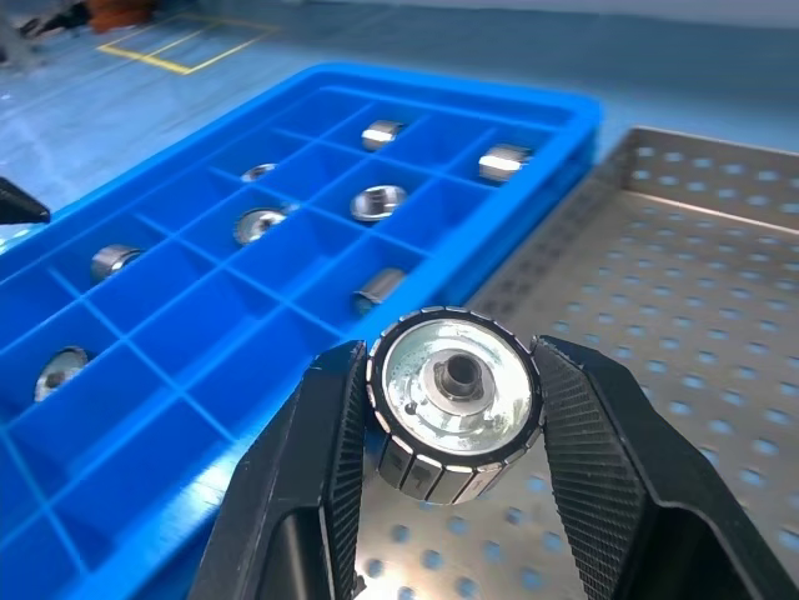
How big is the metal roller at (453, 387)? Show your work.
Physical span: about 3.7 cm
Edges: (442, 309), (469, 499)
Span in pixels = sqrt((469 - 442)^2 + (499 - 309)^2) = 192 px
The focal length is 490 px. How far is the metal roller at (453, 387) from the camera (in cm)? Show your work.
Depth = focal length * physical span / span in pixels = 490 * 3.7 / 192 = 9.4 cm
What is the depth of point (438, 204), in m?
0.292
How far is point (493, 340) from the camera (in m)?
0.099
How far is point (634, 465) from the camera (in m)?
0.061
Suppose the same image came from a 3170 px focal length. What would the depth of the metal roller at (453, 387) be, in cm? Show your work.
Depth = focal length * physical span / span in pixels = 3170 * 3.7 / 192 = 61.1 cm
